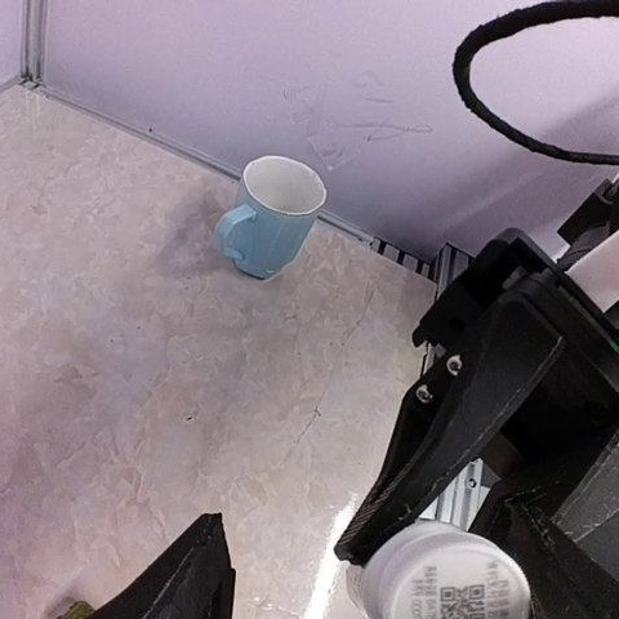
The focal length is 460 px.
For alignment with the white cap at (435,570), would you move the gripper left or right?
Should be right.

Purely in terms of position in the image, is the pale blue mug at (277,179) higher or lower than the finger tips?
The pale blue mug at (277,179) is higher in the image.

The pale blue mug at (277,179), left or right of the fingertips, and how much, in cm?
Close to 8.5 cm left.

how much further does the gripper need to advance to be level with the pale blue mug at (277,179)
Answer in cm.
Around 38.8 cm forward.

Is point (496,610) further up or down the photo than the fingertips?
In the photo, point (496,610) appears further down.

